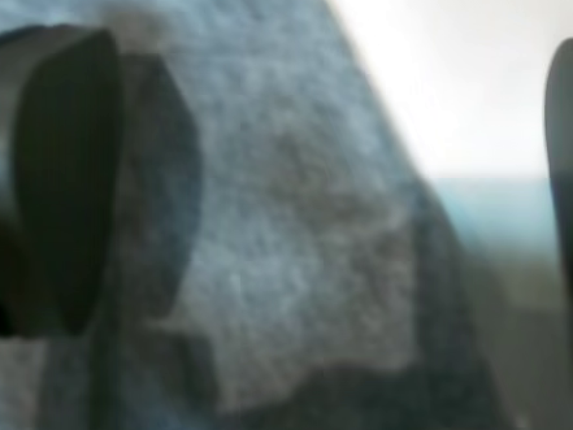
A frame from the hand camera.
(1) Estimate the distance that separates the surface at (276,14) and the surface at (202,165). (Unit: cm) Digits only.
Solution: 3
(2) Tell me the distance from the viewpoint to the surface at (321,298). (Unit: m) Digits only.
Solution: 0.12
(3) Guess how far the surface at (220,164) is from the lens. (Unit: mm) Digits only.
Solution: 127
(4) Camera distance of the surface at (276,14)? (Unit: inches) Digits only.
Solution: 5
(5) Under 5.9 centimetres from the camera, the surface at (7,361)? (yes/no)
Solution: no
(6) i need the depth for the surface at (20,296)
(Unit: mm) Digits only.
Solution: 82
